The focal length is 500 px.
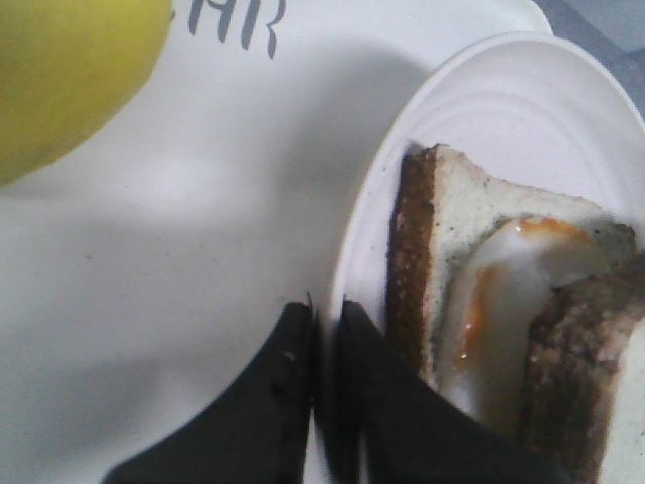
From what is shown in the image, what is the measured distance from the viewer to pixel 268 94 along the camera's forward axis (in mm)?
198

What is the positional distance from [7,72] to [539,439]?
0.505 feet

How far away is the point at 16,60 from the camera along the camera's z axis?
0.09 m

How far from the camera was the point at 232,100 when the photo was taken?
18.6 cm

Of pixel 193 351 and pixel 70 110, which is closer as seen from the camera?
pixel 70 110

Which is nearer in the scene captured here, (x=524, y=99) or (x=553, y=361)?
(x=553, y=361)

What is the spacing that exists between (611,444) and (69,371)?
0.476ft

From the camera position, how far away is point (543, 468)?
0.201 feet

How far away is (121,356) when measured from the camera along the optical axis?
15.1 centimetres

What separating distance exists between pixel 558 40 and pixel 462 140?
4.2 centimetres

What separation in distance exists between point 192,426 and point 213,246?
110 millimetres

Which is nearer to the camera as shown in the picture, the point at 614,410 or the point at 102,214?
the point at 614,410

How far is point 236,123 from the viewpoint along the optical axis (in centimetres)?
18.6

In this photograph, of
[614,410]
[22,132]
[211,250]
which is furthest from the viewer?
[211,250]

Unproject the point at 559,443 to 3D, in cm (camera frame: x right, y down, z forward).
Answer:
(6.3, 5.4, 13.9)

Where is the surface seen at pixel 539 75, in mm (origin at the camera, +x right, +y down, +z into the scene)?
(76, -59, 176)

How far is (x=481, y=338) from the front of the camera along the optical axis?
148mm

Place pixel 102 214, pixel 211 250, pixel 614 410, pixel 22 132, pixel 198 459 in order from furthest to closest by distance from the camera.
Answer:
pixel 211 250, pixel 102 214, pixel 614 410, pixel 22 132, pixel 198 459

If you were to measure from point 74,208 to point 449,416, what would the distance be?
0.393ft

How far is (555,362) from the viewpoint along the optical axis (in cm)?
13.9

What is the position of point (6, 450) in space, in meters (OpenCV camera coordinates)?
(-0.080, 0.053, 0.130)

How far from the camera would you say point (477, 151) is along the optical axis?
0.18m

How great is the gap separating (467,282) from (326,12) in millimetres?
144
